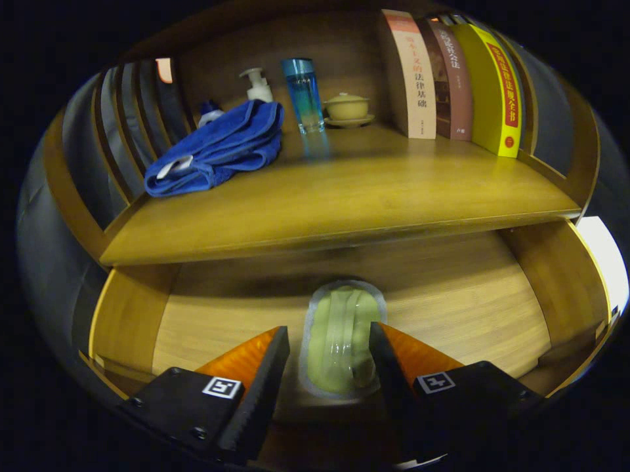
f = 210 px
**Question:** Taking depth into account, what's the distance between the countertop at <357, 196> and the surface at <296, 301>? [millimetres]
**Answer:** 140

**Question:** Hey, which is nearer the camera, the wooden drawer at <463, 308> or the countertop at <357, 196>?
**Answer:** countertop

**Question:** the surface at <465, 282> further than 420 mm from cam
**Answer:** no

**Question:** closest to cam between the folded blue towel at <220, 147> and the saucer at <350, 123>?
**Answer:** folded blue towel

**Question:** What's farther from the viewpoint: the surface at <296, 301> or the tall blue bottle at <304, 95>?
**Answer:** tall blue bottle at <304, 95>

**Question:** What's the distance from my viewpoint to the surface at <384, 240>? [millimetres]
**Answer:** 121

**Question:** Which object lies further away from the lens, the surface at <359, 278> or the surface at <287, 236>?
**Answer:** surface at <359, 278>

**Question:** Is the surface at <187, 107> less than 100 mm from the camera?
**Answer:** no

